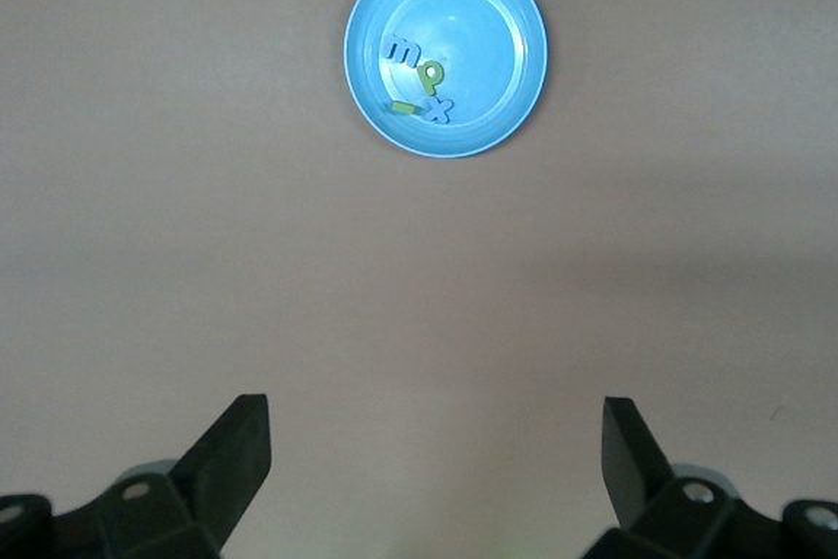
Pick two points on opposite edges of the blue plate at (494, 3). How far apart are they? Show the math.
Physical span ≈ 19.9 cm
Edge pixels: (344, 53), (547, 53)
Apparent span = 547 − 344 = 203 px
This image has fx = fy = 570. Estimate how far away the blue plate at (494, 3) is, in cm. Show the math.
Depth = focal length × physical span / apparent span = 570 × 19.9 / 203 = 55.9 cm
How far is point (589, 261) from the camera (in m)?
0.60
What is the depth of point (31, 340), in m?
0.64
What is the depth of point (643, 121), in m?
0.58
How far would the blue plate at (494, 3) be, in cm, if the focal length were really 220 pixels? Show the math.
Depth = focal length × physical span / apparent span = 220 × 19.9 / 203 = 21.6 cm
